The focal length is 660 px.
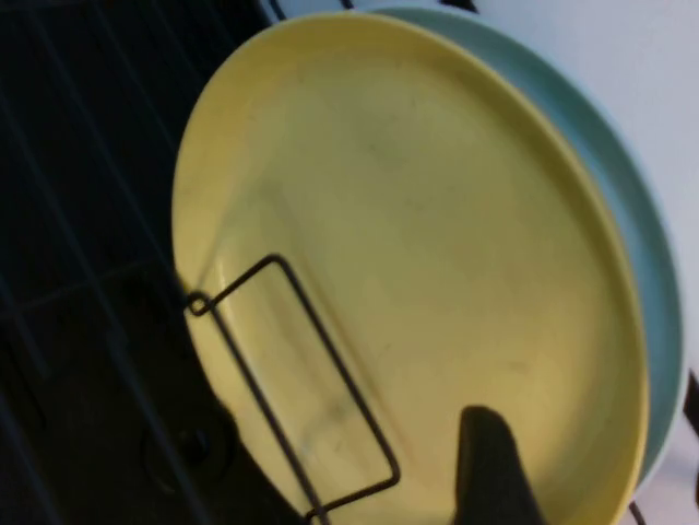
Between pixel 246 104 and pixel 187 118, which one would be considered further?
pixel 187 118

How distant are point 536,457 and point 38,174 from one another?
0.802ft

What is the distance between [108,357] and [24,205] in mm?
78

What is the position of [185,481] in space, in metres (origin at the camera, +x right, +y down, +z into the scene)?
(-0.067, 0.091, 0.286)

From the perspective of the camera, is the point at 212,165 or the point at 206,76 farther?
the point at 206,76

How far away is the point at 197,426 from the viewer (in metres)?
0.297

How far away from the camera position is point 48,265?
292 mm

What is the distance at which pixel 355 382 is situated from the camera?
0.261 metres

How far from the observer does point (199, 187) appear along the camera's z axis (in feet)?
0.918

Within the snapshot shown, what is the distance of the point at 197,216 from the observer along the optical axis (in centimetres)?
28.5

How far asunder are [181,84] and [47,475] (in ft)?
0.684

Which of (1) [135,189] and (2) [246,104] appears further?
(1) [135,189]

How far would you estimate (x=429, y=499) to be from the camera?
9.78 inches

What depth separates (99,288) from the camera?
29.8cm

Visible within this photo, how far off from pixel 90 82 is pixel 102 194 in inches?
2.41

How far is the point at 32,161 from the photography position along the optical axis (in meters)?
0.306

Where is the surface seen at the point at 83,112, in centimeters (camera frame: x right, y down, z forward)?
(-12.6, -7.8, 32.7)

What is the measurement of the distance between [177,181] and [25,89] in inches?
3.96

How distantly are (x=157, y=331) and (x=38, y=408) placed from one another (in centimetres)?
5.9

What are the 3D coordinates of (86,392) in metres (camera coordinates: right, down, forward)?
(-0.107, 0.051, 0.281)

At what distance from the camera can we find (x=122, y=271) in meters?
0.306
